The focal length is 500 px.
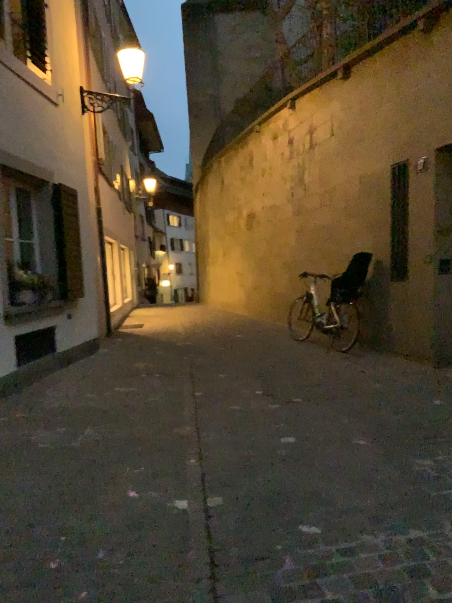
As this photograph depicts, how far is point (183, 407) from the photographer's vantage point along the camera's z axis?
4.55m

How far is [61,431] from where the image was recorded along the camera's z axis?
389cm

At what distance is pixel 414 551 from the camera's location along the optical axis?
2191 millimetres

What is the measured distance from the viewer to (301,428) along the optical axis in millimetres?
3840

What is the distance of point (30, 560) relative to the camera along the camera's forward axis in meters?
2.23

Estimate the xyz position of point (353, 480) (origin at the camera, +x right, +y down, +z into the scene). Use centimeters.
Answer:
(74, 107, 289)

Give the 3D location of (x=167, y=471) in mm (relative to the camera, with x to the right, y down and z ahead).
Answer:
(-371, 1128, 3211)

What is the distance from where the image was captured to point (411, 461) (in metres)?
3.08

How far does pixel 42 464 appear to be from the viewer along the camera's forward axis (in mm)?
3301

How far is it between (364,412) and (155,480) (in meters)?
1.89

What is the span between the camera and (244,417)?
168 inches

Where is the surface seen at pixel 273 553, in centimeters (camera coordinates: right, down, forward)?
(22, 116, 226)

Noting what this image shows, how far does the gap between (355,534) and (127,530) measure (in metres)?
1.12

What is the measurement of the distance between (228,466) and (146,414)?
128 cm

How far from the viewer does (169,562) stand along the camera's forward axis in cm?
222
